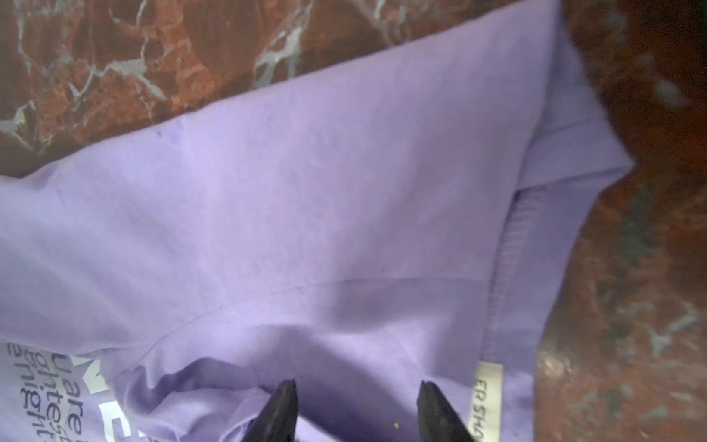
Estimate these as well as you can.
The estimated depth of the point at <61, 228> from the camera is 0.128 metres.
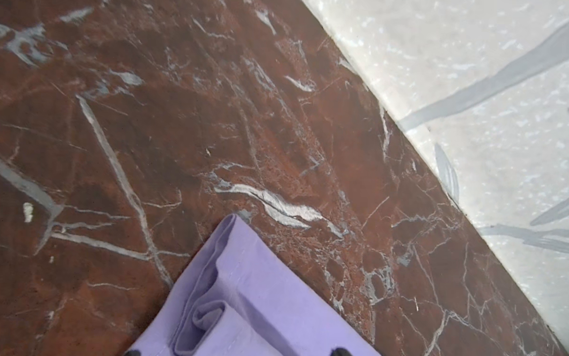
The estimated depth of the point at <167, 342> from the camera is 0.157 metres.
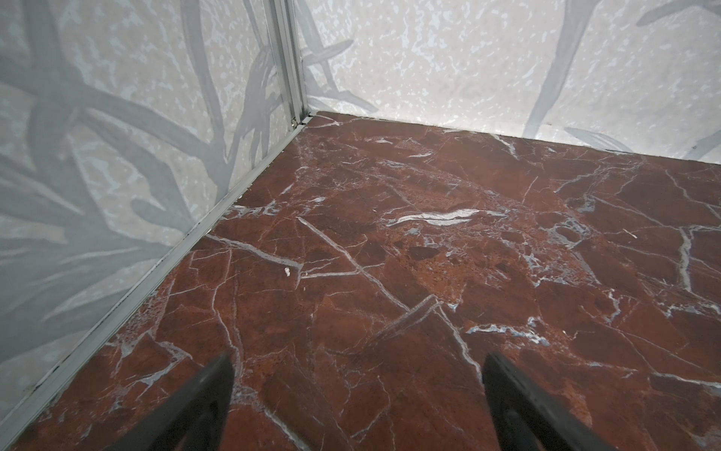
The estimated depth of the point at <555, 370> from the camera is 0.166 metres.
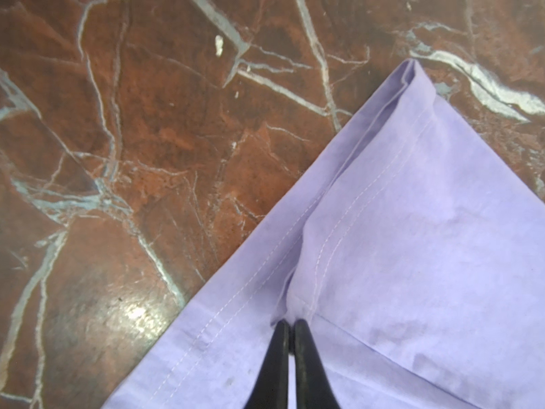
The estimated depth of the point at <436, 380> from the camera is 0.116 metres.
